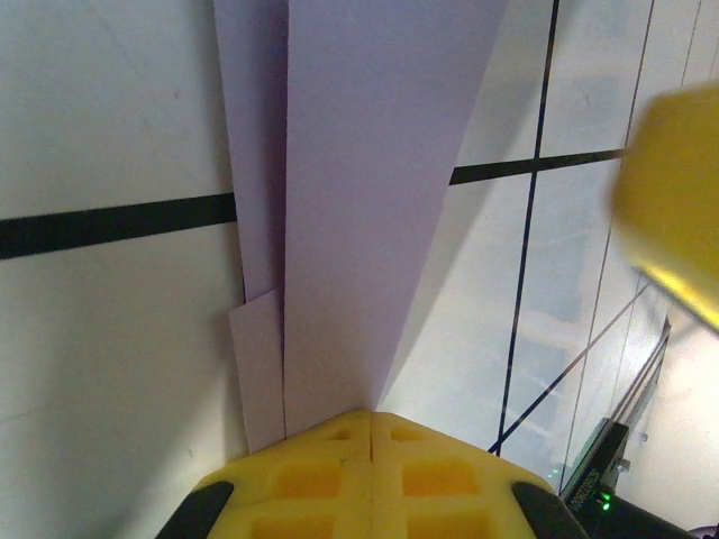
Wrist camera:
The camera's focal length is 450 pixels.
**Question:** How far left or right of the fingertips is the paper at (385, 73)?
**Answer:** 0.3 cm to the right

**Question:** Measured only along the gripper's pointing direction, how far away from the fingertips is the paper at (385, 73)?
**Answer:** 1.5 cm

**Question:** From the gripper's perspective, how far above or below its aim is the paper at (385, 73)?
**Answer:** 6.9 cm up

